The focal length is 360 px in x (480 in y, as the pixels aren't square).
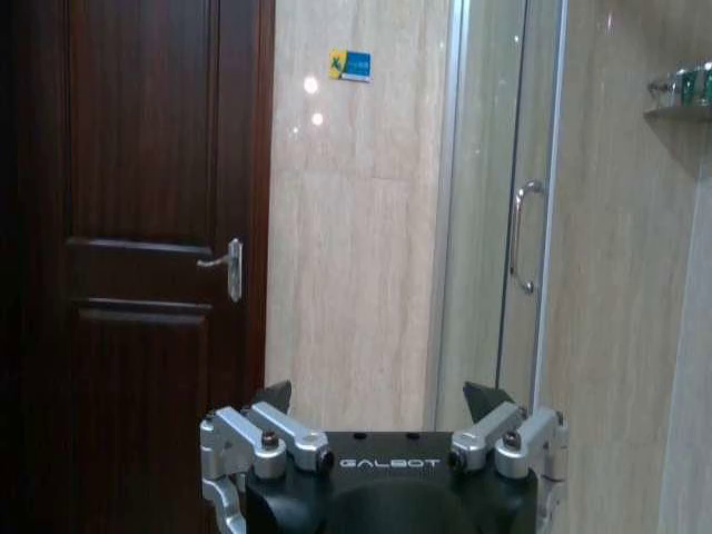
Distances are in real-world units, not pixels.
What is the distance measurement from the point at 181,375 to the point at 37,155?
2.181 feet

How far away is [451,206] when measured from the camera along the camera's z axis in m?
1.11

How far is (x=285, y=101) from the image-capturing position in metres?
1.08

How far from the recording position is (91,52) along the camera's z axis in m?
1.10

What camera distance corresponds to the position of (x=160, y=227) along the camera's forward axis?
1149mm

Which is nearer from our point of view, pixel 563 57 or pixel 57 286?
pixel 563 57

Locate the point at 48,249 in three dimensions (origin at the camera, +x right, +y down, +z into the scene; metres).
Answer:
(-0.975, -0.048, 1.113)

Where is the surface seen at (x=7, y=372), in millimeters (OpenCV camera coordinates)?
(-1059, 229, 1070)

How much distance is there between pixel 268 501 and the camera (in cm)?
11.5

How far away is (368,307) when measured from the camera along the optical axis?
113.9 cm

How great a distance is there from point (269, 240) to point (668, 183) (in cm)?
137.2

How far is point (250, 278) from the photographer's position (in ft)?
3.53

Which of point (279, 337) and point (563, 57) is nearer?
point (563, 57)

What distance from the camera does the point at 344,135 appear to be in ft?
3.61

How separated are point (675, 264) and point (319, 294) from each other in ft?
4.12

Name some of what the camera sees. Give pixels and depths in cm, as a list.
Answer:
- marble wall [356, 223]: 112.0 cm

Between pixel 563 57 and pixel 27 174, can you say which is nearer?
pixel 563 57

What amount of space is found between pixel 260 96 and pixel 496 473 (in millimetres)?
1077
